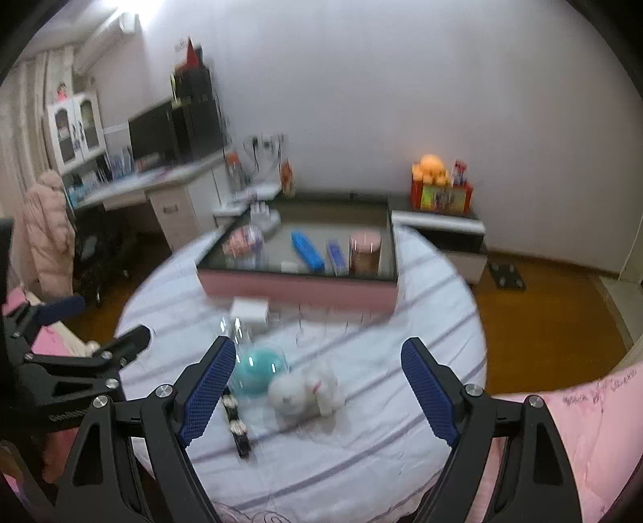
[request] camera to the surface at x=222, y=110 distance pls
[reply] ~47.7in
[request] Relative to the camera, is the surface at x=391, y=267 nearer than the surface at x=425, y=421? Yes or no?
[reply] no
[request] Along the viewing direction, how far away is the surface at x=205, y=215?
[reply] ~48.2in
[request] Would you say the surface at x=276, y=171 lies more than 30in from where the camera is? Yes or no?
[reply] yes
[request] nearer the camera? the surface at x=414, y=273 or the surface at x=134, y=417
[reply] the surface at x=134, y=417
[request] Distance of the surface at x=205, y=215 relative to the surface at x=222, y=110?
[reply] ~27.8in
